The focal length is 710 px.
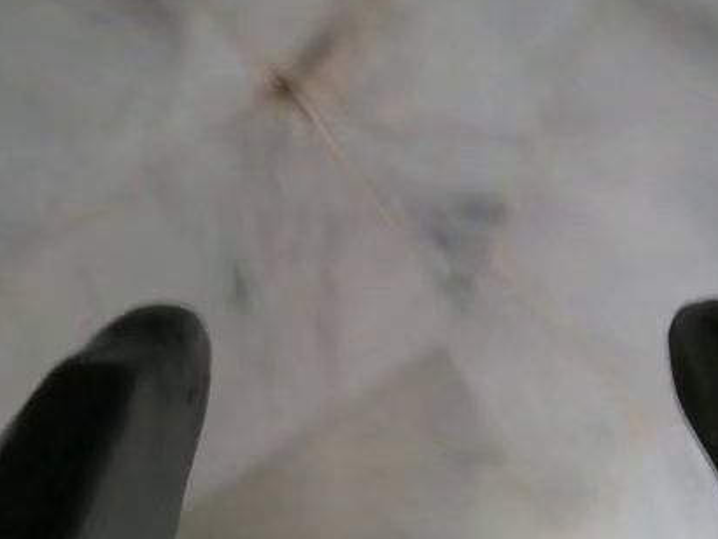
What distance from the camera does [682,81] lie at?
77.7 centimetres

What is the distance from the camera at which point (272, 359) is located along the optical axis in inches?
26.78

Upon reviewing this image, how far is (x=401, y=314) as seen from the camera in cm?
67.3

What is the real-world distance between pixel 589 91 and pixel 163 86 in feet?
1.57

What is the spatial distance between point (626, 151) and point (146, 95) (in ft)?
1.76

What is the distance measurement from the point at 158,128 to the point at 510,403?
493 mm

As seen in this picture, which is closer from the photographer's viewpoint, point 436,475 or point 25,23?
point 436,475

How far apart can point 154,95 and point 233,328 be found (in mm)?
307

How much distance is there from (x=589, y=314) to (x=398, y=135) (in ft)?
0.86

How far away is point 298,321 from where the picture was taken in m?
0.69

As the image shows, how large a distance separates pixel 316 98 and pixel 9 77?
1.272 feet

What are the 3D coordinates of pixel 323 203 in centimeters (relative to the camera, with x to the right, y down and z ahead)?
(-3.7, -6.7, 71.9)

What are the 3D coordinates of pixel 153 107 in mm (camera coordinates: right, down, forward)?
(-239, -187, 810)

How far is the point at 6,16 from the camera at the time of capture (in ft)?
2.82

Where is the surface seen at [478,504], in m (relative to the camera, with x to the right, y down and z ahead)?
(0.106, 0.209, 0.620)

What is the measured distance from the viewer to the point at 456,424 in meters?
0.64

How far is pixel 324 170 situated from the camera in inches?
28.86

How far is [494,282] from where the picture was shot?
26.37 inches

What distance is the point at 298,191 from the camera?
0.73 m
